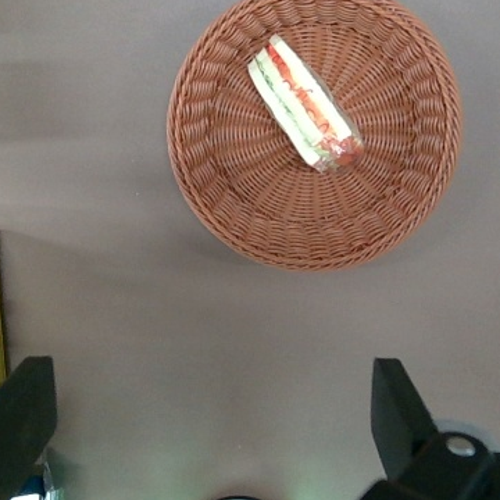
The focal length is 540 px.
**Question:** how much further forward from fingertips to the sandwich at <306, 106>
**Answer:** Looks like 13.6 inches.

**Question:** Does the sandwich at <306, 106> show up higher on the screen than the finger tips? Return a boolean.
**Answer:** True.

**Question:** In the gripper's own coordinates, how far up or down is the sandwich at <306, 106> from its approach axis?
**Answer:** Go 3.0 inches up.

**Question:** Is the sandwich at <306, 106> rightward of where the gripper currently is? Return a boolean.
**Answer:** True

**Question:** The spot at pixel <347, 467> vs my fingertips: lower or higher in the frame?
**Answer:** The spot at pixel <347, 467> is lower in the frame.

